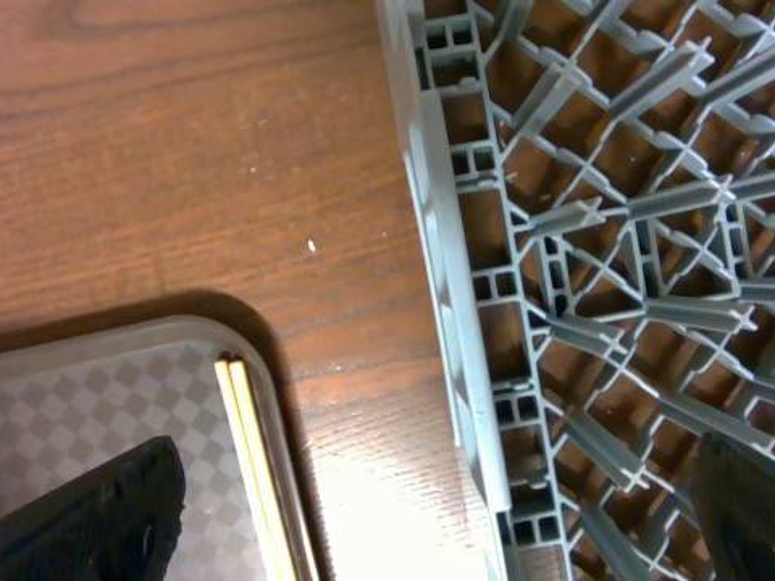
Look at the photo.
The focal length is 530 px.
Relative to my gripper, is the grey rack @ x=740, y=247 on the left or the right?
right

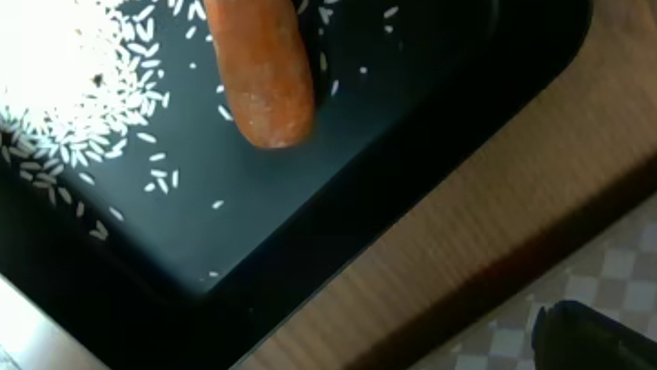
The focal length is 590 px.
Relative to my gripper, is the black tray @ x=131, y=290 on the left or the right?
left

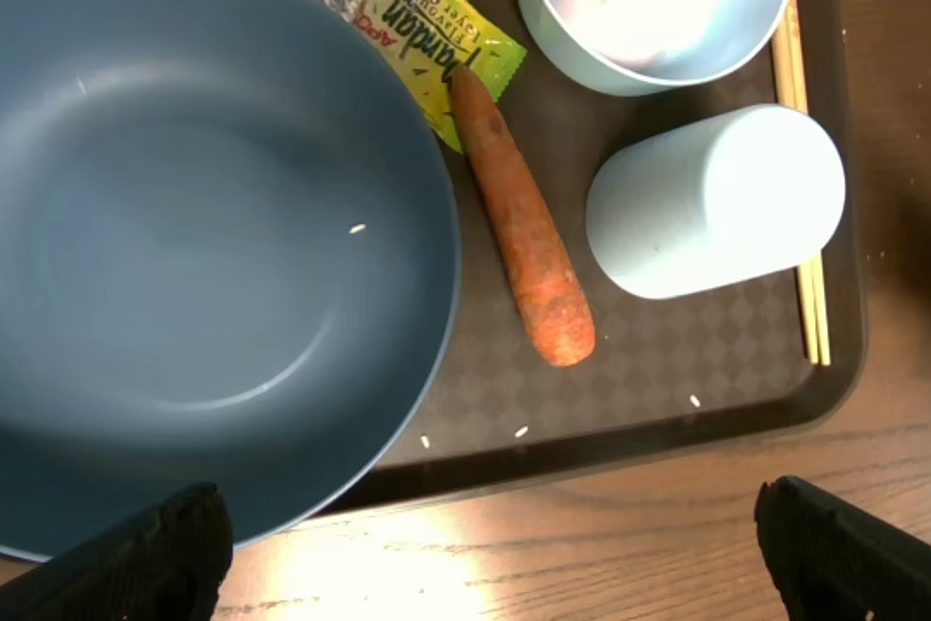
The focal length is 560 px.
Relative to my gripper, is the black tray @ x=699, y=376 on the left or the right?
right

